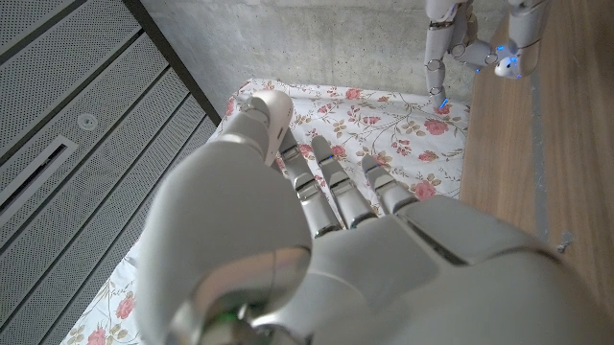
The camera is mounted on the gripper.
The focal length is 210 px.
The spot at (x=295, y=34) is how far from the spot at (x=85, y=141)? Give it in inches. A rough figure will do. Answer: 43
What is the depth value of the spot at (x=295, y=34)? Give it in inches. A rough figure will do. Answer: 35
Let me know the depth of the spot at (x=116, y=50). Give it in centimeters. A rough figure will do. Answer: 106
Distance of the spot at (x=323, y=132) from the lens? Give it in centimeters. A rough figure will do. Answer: 78
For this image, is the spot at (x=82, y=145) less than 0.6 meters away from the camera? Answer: No.
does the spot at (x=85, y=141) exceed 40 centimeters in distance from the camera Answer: Yes.
